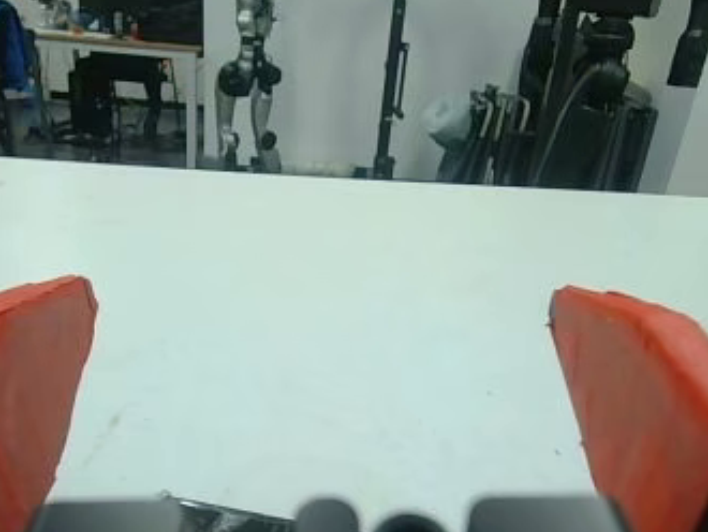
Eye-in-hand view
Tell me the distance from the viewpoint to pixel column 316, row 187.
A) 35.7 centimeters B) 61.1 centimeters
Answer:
B
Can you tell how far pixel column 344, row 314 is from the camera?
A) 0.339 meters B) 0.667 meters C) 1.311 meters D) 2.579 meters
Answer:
A
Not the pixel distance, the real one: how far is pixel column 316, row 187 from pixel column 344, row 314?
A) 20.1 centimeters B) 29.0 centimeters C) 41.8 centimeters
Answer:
B
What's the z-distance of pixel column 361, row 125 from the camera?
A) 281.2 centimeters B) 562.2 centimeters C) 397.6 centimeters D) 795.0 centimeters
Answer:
A
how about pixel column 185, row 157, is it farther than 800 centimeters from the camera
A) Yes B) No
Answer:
B
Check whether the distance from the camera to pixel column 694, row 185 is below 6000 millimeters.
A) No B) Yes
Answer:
B
